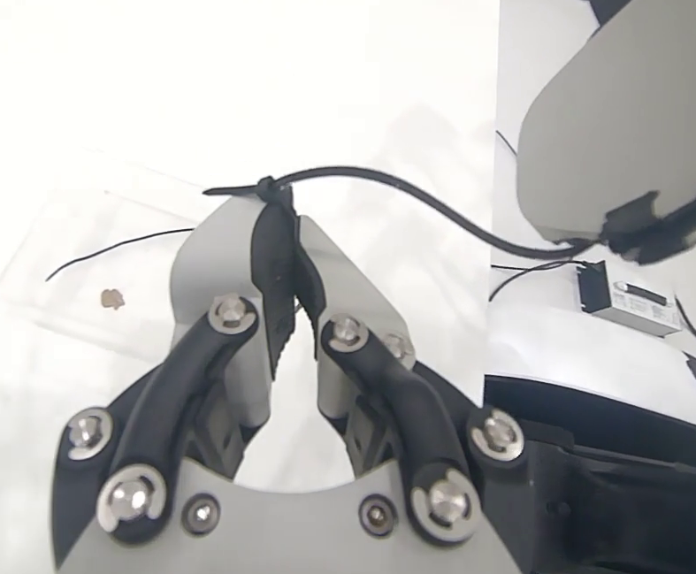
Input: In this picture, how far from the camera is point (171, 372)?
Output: It's roughly 7.9 centimeters from the lens.
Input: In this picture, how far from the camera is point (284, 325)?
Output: It's roughly 12.5 centimeters from the lens.
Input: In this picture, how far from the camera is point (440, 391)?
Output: It's roughly 9.1 centimeters from the lens.
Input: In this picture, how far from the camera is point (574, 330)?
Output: It's roughly 72.9 centimeters from the lens.
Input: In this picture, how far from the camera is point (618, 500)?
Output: It's roughly 65.9 centimeters from the lens.
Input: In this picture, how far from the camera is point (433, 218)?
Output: It's roughly 33.7 centimeters from the lens.
